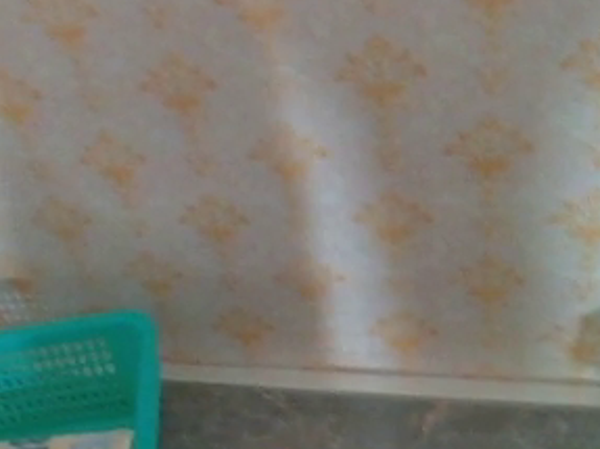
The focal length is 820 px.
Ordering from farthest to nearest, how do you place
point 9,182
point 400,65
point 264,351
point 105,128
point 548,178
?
point 264,351 > point 9,182 > point 105,128 > point 548,178 > point 400,65

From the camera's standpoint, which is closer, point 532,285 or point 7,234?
point 532,285

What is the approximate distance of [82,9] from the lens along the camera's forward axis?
56.0 cm

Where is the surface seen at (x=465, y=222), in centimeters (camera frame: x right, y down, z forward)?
(12.1, -0.1, 62.1)

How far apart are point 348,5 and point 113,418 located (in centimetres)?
40.5

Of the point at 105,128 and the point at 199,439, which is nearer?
the point at 105,128

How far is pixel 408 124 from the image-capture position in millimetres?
576

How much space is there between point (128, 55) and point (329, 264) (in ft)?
0.753

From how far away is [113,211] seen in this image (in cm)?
67.9

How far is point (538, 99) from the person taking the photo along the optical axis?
547 mm

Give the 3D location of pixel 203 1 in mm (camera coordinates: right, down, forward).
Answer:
(-64, -145, 542)

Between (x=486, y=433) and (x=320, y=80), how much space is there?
31.2 centimetres

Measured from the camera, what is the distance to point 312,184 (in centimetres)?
62.4

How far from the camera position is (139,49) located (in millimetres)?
574

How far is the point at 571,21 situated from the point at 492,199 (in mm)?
140

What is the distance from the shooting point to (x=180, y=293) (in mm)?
727

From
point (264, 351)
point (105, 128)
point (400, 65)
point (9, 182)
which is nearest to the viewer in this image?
point (400, 65)

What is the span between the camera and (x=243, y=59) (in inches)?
22.23

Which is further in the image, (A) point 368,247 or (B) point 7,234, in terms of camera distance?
(B) point 7,234

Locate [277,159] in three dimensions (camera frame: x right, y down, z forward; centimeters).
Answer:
(-1.8, -4.7, 61.4)

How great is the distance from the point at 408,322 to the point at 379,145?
7.06 inches

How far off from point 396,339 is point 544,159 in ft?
0.707

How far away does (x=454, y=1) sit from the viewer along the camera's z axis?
515mm
